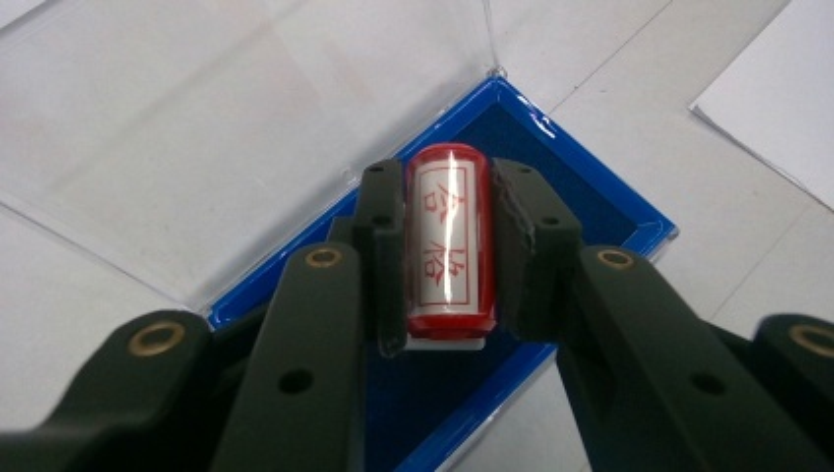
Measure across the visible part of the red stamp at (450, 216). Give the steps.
Physical size ≈ 4.8 cm
Edge pixels: (450, 144), (450, 343)
Size in pixels = 343 - 144 = 199 px
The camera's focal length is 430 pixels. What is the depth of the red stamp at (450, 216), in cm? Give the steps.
Depth = focal length * physical size / size in pixels = 430 * 4.8 / 199 = 10.4 cm
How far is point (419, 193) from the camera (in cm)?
10.5
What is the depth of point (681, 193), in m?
0.158
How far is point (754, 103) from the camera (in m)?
0.166
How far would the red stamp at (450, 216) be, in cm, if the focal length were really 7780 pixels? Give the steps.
Depth = focal length * physical size / size in pixels = 7780 * 4.8 / 199 = 187.7 cm
